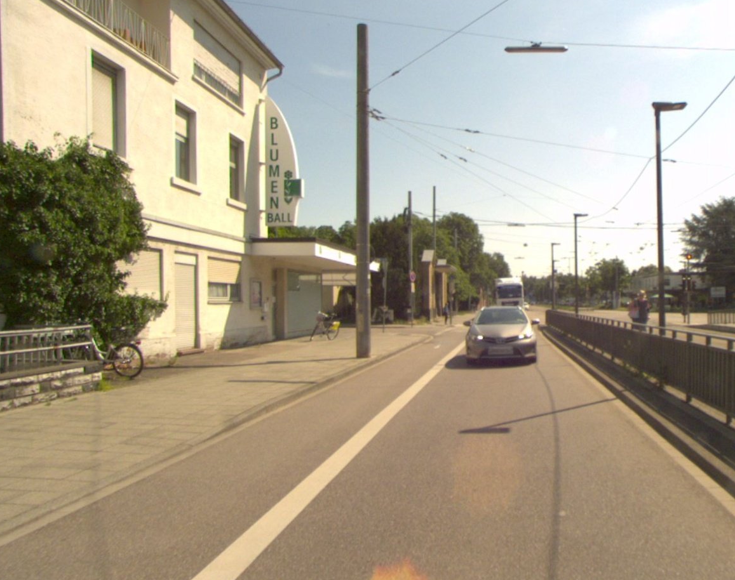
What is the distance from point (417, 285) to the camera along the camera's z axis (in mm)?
39880

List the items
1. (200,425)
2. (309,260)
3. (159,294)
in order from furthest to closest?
(309,260) → (159,294) → (200,425)

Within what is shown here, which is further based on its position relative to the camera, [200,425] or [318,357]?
[318,357]

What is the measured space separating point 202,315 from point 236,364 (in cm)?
242

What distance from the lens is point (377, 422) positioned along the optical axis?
326 inches

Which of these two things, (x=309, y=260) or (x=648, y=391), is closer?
(x=648, y=391)

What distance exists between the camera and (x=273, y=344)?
21.8 m

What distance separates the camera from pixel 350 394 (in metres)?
11.1

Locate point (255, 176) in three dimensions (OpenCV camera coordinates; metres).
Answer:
(-3.41, -3.78, 21.13)

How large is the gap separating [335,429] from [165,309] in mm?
8839

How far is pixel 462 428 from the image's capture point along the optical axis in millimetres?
7530

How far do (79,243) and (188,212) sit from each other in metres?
5.03

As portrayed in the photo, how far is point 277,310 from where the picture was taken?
2310 centimetres

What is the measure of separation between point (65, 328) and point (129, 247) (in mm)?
2813

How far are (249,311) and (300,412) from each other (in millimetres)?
11362

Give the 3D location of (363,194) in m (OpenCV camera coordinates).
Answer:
(0.10, -2.51, 15.83)

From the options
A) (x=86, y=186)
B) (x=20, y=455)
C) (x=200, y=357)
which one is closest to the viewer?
(x=20, y=455)

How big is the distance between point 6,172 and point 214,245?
758 centimetres

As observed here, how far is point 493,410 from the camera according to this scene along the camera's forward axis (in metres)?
8.52

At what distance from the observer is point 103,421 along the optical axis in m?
8.86

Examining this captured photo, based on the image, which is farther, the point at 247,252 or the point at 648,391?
the point at 247,252

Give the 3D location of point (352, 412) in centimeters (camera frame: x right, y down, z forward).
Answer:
(-11, 192, 924)

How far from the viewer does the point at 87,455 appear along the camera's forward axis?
7.12 meters
